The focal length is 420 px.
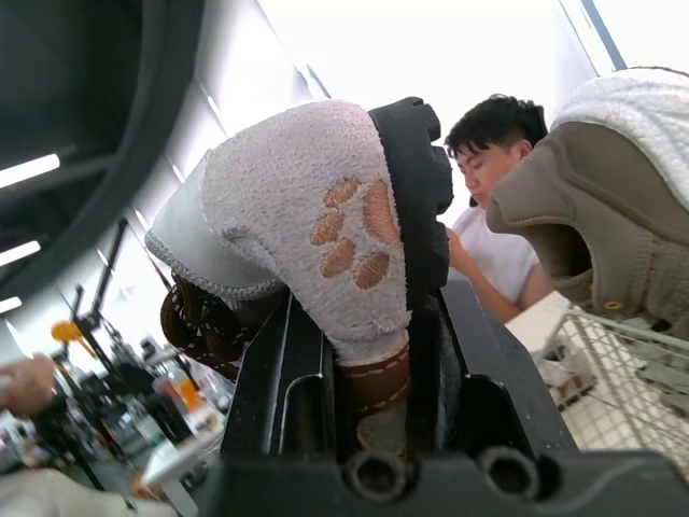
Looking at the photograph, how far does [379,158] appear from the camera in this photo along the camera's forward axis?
2.43 inches

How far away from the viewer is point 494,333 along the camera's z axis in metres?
0.064

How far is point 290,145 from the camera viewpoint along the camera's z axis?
6.3 cm

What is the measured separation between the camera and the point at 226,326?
0.096 meters

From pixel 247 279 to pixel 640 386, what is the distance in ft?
1.112

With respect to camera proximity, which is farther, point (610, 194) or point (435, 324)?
point (610, 194)

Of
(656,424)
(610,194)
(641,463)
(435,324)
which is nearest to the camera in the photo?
(641,463)

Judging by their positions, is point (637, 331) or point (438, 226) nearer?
point (438, 226)

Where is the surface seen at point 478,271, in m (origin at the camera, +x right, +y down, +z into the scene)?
(0.303, 0.032, 0.944)

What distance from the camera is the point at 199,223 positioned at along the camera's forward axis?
6.8cm

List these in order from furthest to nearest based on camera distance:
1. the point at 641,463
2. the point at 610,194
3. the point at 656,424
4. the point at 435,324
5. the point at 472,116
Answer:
1. the point at 472,116
2. the point at 656,424
3. the point at 610,194
4. the point at 435,324
5. the point at 641,463

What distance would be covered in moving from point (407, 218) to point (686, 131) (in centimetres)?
22.0

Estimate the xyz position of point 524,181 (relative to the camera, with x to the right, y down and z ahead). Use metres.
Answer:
(0.099, -0.042, 0.227)

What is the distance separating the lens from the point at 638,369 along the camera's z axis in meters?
0.266

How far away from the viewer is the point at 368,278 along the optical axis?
60mm

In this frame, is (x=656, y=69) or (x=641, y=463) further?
(x=656, y=69)

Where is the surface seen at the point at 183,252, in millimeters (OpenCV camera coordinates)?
(-29, -1, 75)

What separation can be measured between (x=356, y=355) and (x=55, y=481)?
0.366 metres

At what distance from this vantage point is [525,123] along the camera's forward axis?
38.76 inches

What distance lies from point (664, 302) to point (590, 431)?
0.928ft

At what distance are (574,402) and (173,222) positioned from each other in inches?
21.25

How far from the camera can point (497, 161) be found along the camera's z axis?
39.70 inches

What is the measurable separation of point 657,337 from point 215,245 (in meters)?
0.237
